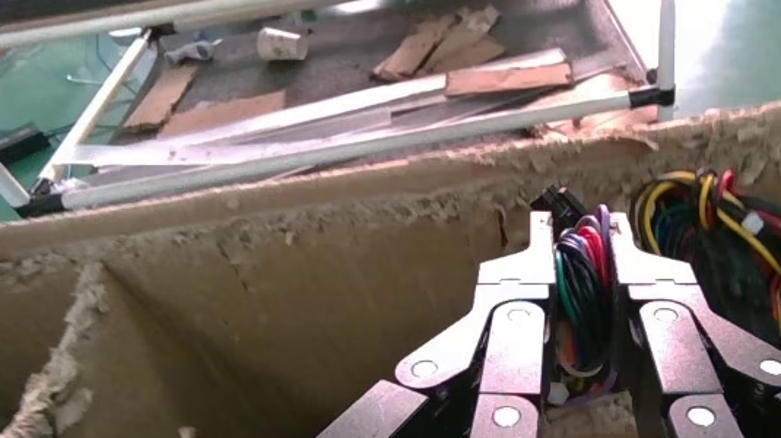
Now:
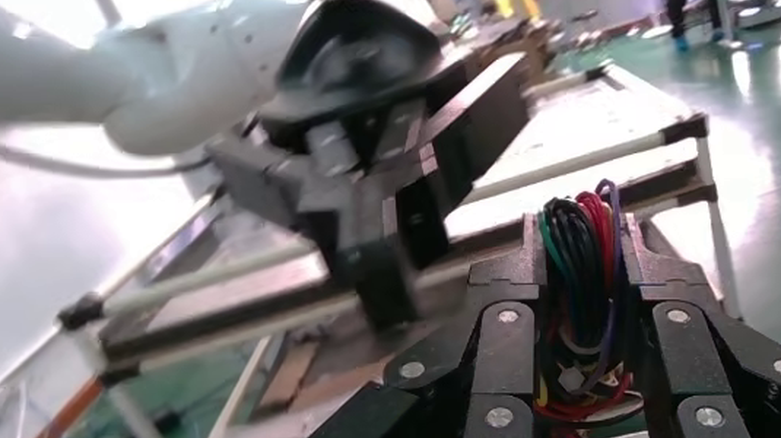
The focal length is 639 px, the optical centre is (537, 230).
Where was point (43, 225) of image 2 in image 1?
out of view
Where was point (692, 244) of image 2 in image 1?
[634, 9]
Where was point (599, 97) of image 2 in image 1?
out of view
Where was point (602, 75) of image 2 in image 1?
out of view
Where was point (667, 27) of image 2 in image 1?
out of view
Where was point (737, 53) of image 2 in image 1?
out of view
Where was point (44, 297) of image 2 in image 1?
out of view
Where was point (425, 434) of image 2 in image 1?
on the gripper
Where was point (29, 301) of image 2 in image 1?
out of view
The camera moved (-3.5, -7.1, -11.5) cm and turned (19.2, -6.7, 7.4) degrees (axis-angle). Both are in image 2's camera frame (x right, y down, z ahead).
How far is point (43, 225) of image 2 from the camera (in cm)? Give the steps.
Same point in image 1: out of view, so can't triangulate
Depth by eye ≈ 260.9 cm
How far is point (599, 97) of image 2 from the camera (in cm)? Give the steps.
Same point in image 1: out of view, so can't triangulate
Depth by eye ≈ 134.6 cm
